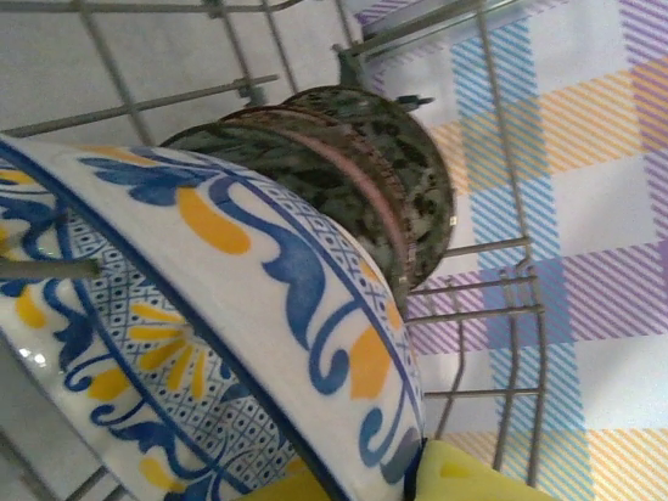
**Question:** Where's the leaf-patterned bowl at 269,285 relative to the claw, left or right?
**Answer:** My answer: left.

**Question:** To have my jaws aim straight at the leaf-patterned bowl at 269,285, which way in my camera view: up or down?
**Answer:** Shift up, then it points at the leaf-patterned bowl at 269,285.

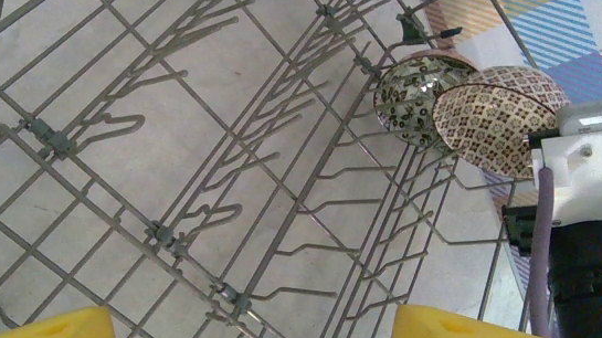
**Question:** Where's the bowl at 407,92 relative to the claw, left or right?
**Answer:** My answer: right.

